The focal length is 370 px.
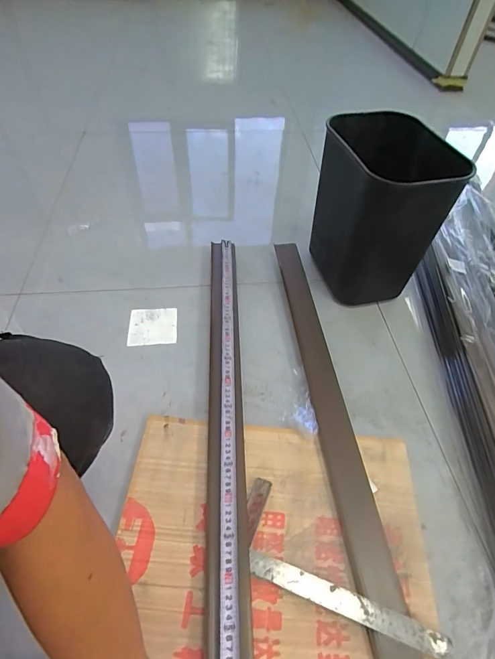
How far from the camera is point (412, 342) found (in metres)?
0.773

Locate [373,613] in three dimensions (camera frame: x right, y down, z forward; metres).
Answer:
(0.163, 0.366, 0.482)

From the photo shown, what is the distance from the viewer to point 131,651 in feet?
0.959

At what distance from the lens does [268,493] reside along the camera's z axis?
1.880 feet

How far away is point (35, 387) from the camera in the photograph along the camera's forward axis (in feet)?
0.951

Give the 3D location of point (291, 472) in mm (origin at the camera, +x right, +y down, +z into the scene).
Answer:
(71, 230, 602)

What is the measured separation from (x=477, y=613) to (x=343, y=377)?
385 mm

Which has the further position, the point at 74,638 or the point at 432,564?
the point at 432,564

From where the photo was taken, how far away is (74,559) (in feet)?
0.777

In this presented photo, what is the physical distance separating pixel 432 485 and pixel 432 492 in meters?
0.012

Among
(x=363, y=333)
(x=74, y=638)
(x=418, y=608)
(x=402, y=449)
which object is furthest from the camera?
(x=363, y=333)

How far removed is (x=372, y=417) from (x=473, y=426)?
0.546ft

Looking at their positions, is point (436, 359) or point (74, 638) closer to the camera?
point (74, 638)

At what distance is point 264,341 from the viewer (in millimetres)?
785

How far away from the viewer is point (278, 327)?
2.666ft

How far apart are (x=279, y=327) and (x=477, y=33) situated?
6.014 feet

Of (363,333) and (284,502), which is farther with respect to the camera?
(363,333)

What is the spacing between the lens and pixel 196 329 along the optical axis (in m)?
0.773

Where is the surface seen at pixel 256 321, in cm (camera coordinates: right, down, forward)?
(2.0, -1.9, 83.3)

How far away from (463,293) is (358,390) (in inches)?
13.64

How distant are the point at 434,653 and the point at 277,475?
0.930 feet

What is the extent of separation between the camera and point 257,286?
90.0 cm

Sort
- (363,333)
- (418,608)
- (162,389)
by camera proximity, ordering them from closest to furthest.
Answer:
(418,608) < (162,389) < (363,333)
